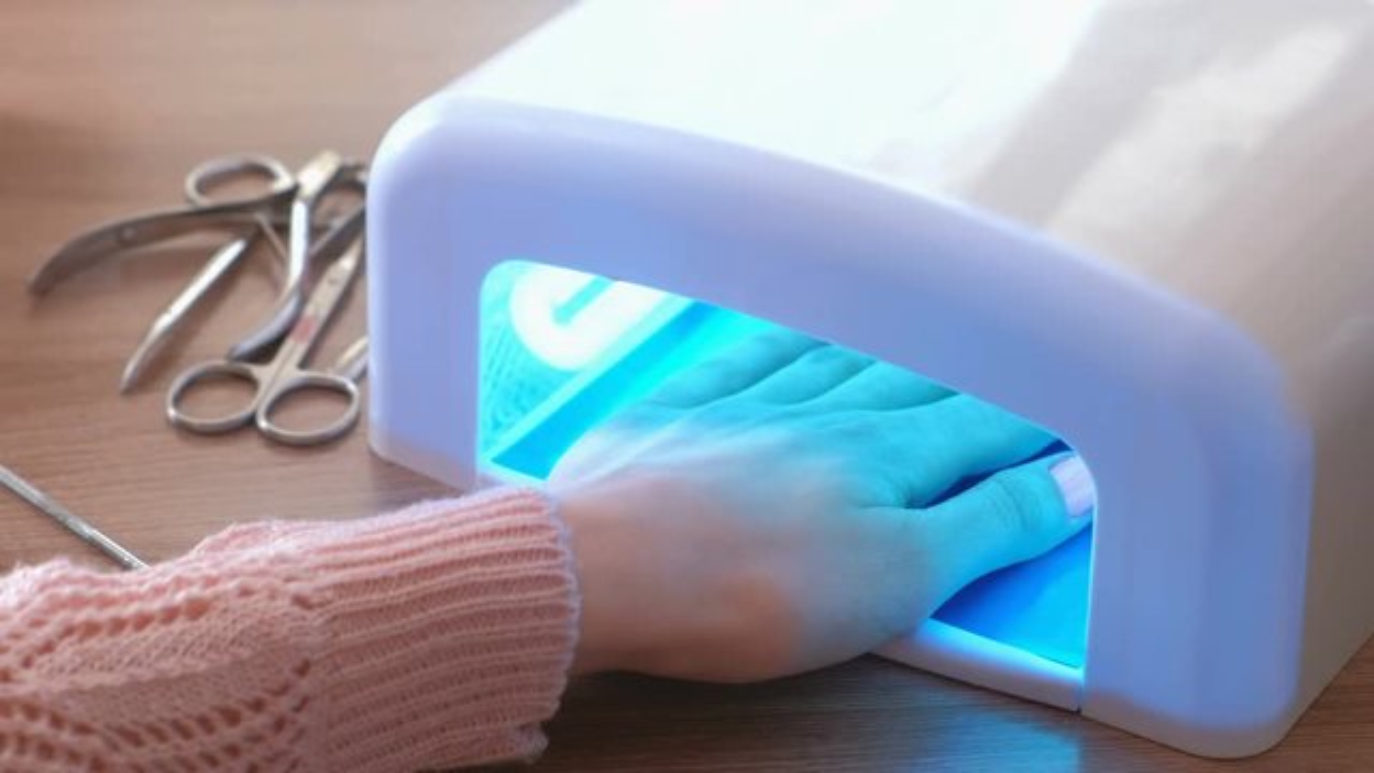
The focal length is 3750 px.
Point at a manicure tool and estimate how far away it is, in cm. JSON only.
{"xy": [235, 220], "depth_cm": 108.0}
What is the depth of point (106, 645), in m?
0.844
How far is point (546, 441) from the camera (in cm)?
99.6
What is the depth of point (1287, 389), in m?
0.856
